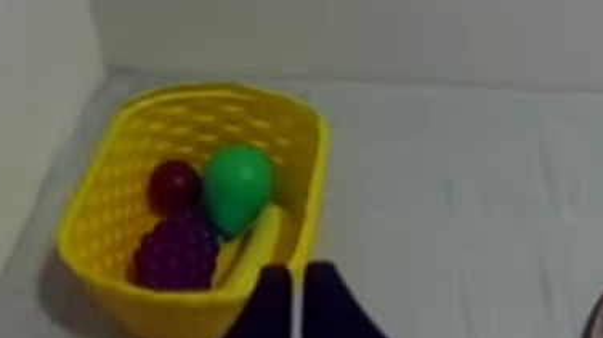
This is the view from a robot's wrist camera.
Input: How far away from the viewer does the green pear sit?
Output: 52.5 centimetres
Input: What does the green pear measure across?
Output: 6.8 centimetres
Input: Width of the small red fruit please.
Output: 5.0 centimetres
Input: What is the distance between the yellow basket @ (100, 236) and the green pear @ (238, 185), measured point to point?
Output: 12.4 centimetres
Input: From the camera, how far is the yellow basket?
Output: 48.1 centimetres
